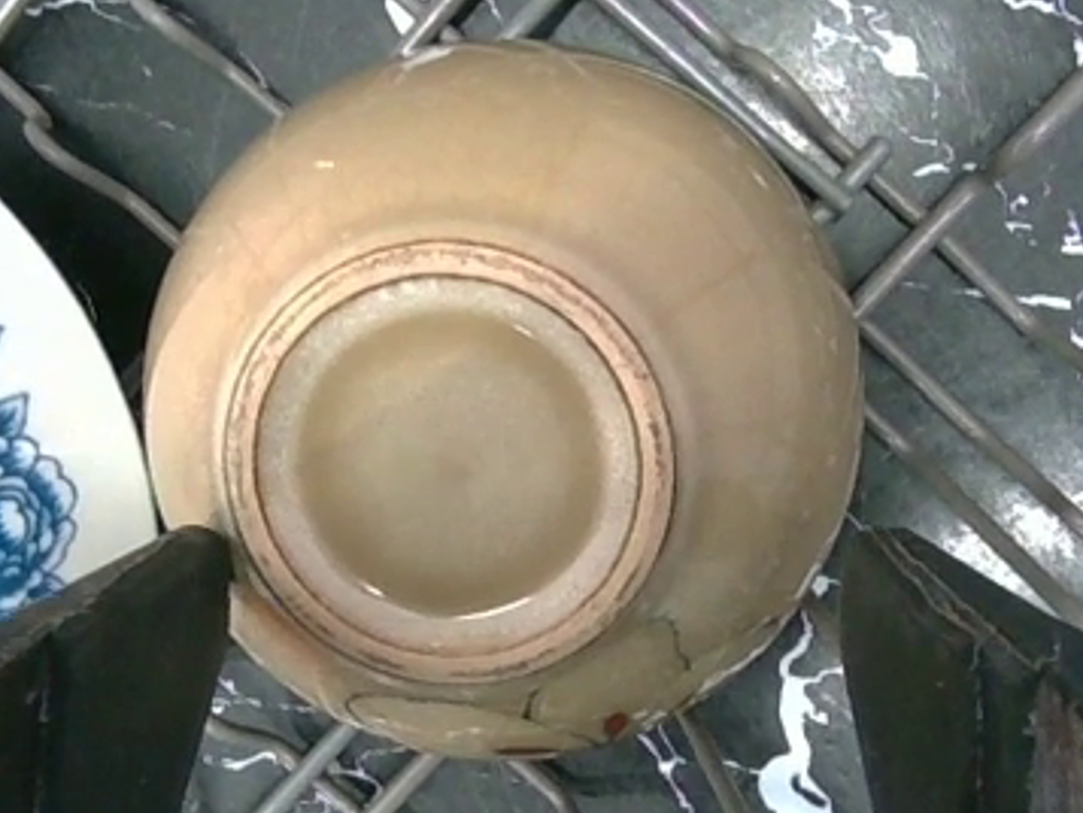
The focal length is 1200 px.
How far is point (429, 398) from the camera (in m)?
0.14
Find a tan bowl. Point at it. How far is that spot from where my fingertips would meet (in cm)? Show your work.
Where the fingertips would meet: at (534, 549), depth ≈ 14.9 cm
Tan bowl: at (508, 356), depth ≈ 13.9 cm
Ahead = object depth - fingertip depth = 13.9 - 14.9 = -1.0 cm
Right of the fingertips ≈ -0.3 cm
Down from the fingertips ≈ -2.4 cm
Straight-line distance = √(ahead² + right² + down²) = √((-1.0)² + (-0.3)² + (-2.4)²) = 2.6 cm
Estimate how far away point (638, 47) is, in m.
0.20
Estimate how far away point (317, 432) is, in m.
0.14
